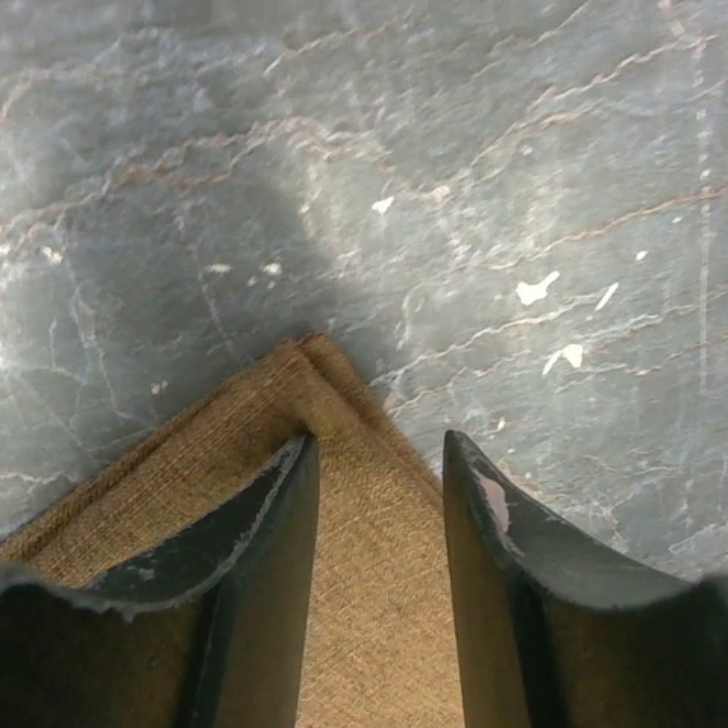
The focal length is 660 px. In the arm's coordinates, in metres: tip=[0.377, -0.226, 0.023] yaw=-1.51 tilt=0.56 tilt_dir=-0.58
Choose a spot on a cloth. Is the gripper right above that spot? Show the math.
Cloth: pixel (378, 681)
Spot straight below the gripper: (364, 428)
Error right in the picture: about 0.004 m
Error up in the picture: about -0.095 m
Picture right, in the arm's axes = (cos(yaw), sin(yaw)) = (cos(-1.51), sin(-1.51)) = (0.061, -0.998)
Picture up, in the arm's axes = (-sin(yaw), cos(yaw)) = (0.998, 0.061)
Move = error right * picture right + error up * picture up = 0.004 * (0.061, -0.998) + (-0.095) * (0.998, 0.061) = (-0.095, -0.010) m
Target = tip + move = (0.377, -0.226) + (-0.095, -0.010) = (0.282, -0.236) m
Distance to move = sqrt((-0.095)^2 + (-0.010)^2) = 0.096 m
Lined up (within 0.02 m)? 0.096 >= 0.02, so no
